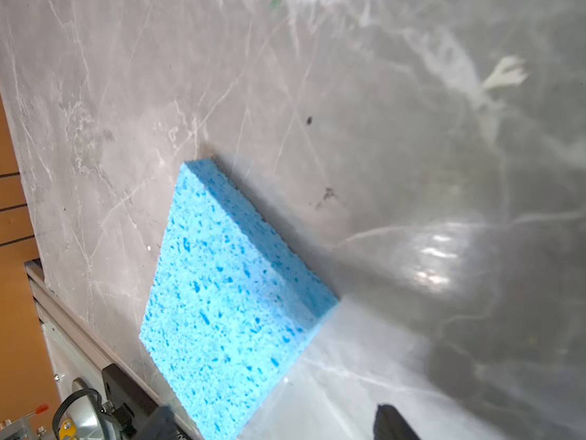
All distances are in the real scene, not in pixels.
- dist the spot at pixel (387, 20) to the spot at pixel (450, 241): 54 millimeters
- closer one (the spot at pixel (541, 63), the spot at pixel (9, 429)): the spot at pixel (541, 63)
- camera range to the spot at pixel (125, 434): 283 millimeters
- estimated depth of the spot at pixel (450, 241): 94 millimeters
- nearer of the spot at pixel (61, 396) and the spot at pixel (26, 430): the spot at pixel (26, 430)
